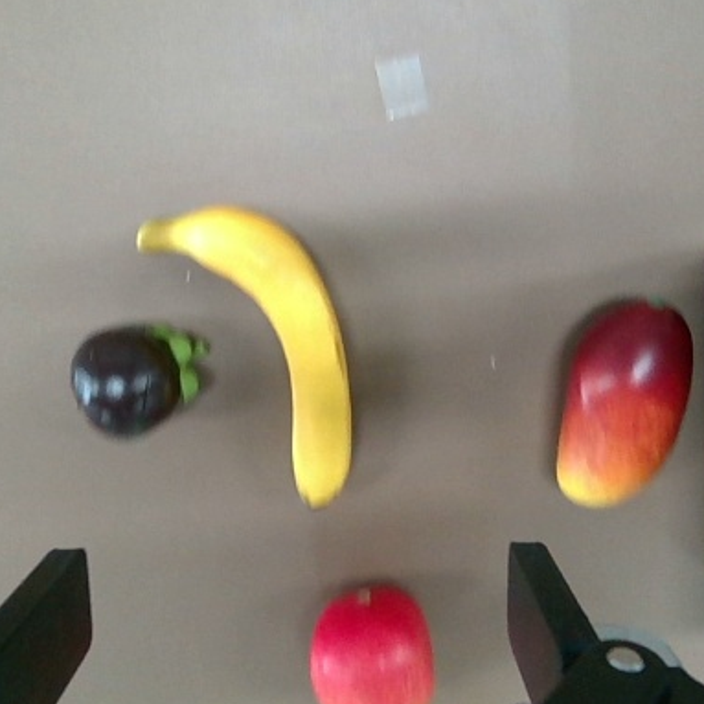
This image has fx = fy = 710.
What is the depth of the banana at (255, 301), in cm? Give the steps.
True span: about 15.4 cm
Endpoints: (196, 210), (350, 444)
Apparent span = sqrt((350 - 196)^2 + (444 - 210)^2) = 280 px
Depth = focal length * true span / apparent span = 710 * 15.4 / 280 = 39.0 cm
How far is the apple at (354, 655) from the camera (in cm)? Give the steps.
True span: about 7.1 cm
Endpoints: (311, 655), (432, 655)
Apparent span = 432 - 311 = 121 px
Depth = focal length * true span / apparent span = 710 * 7.1 / 121 = 41.7 cm
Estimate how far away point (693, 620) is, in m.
0.46
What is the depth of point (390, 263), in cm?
41.0
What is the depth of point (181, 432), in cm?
43.3
